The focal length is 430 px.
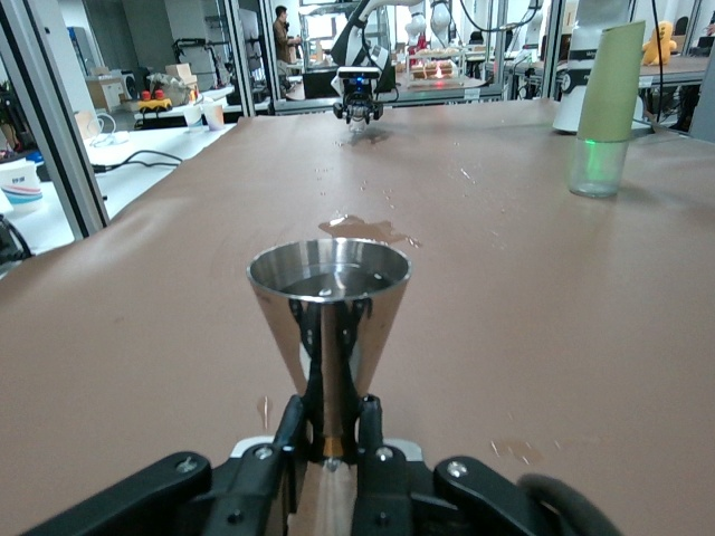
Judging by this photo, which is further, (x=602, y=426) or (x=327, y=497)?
(x=602, y=426)

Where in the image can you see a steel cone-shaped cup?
(327, 299)

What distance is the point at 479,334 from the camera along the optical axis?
1.241 ft

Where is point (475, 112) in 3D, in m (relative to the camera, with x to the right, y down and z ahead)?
(0.397, -0.557, 1.496)

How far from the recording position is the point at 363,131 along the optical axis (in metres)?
1.31

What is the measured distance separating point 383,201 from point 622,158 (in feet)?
1.20

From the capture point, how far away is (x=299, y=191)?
0.79 m

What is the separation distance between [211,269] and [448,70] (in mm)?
2325

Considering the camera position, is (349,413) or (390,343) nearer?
(349,413)

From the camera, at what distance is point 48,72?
54.2cm

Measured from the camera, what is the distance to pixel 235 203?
29.61 inches

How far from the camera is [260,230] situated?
2.064 feet

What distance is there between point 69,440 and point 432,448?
25.0 centimetres

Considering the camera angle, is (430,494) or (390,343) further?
(390,343)

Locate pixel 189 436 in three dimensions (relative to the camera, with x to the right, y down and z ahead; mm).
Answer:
(-118, 113, 296)

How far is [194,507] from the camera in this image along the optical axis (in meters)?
0.11

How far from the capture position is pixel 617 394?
30.5 centimetres

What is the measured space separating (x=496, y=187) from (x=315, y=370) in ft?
2.27
